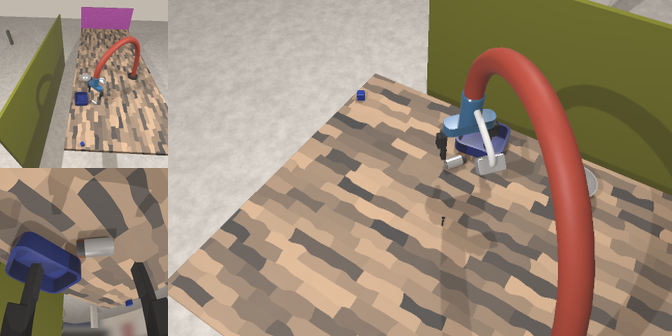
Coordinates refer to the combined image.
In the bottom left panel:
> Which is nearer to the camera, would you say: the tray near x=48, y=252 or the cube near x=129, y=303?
That's the tray.
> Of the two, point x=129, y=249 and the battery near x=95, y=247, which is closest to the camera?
It's the battery near x=95, y=247.
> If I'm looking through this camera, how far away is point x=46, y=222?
The camera is 13.7 cm from point x=46, y=222.
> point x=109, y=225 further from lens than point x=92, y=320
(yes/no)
no
